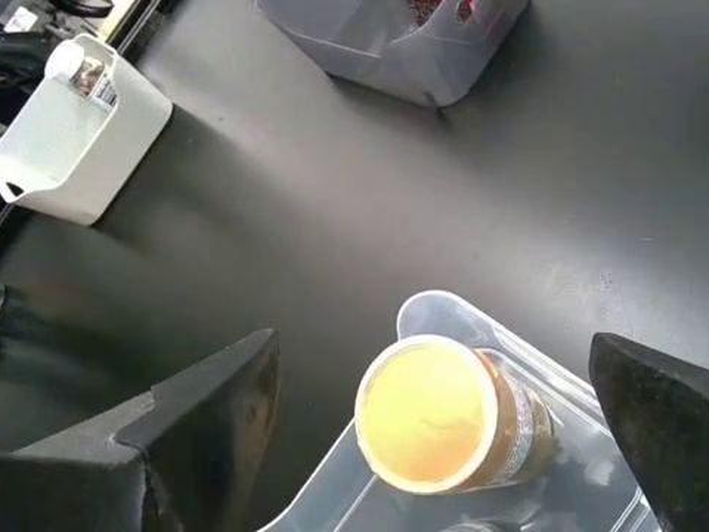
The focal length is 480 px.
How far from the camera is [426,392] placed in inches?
6.76

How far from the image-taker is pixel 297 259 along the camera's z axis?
40.1 cm

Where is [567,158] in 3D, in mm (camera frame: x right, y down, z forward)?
(139, -70, 302)

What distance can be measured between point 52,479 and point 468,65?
0.369 metres

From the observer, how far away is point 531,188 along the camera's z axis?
1.014 feet

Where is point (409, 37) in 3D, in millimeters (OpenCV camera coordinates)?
(36, -147, 307)

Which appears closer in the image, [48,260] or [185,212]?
[185,212]

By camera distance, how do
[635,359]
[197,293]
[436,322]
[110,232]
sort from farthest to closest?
[110,232]
[197,293]
[436,322]
[635,359]

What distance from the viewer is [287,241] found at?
1.362ft

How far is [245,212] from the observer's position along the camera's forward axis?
18.11 inches

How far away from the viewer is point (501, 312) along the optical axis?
0.290 metres

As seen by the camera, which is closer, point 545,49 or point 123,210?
point 545,49

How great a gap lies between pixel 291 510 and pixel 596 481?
157 mm

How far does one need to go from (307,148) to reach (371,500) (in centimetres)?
30.0

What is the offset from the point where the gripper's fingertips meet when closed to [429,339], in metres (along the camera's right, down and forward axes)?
(0.009, 0.007, 0.070)

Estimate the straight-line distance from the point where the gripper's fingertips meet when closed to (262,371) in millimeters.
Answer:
39

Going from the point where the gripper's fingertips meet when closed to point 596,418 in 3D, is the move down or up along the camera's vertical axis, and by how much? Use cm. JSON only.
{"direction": "down", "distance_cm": 6.0}

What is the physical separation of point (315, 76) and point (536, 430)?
1.306 feet

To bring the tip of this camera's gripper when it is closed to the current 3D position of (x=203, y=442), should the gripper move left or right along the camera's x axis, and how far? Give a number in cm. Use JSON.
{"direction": "left", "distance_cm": 4.2}

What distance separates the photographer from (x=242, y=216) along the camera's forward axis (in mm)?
460

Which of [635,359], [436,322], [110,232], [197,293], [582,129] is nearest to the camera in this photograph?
[635,359]

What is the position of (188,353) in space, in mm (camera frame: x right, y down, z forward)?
(-145, 77, 431)

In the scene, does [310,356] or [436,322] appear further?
[310,356]

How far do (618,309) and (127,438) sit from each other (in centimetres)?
25.8

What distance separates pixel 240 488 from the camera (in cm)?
9.0

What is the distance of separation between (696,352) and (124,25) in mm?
829

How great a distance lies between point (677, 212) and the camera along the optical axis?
25.4 centimetres
